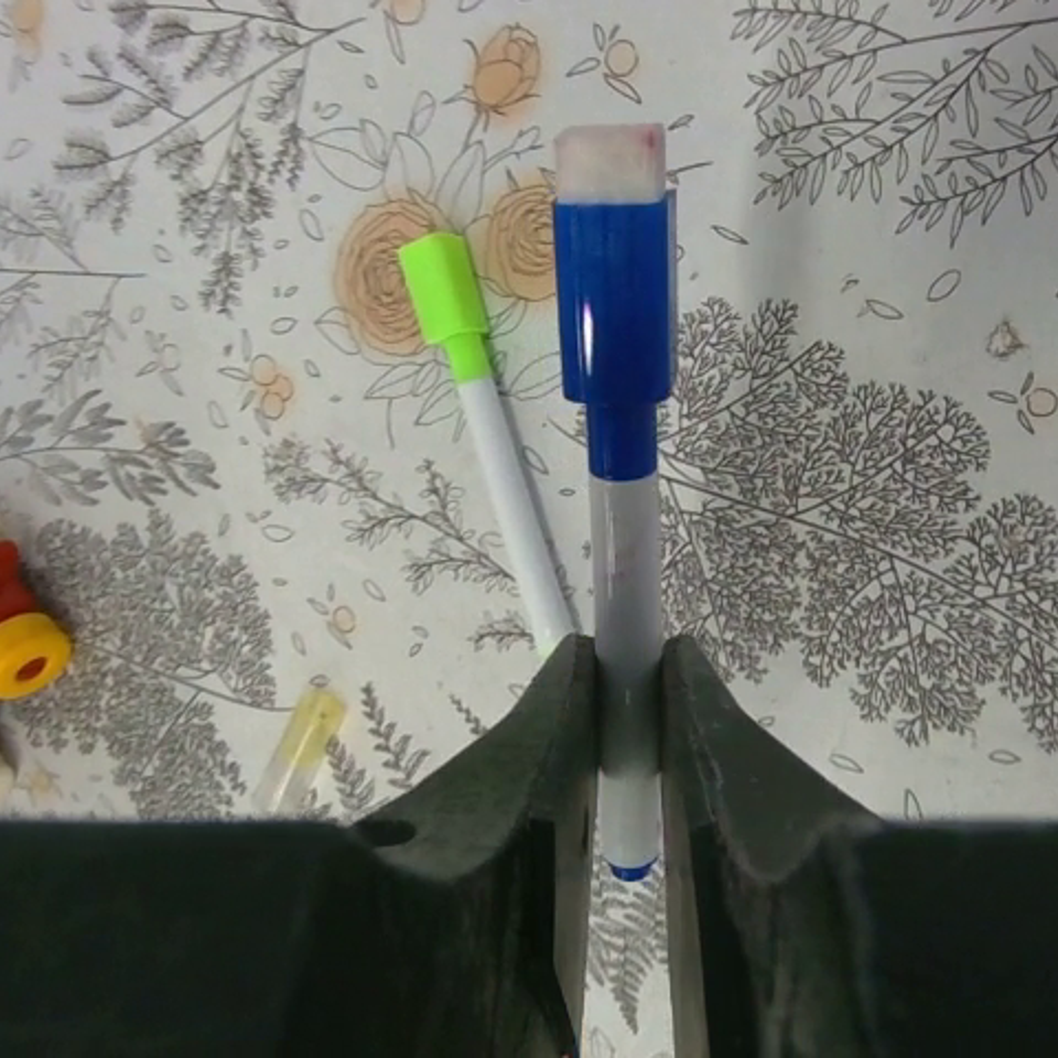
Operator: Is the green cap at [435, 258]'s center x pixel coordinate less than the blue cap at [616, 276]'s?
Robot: Yes.
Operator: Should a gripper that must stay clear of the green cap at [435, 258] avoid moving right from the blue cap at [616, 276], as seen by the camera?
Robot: No.
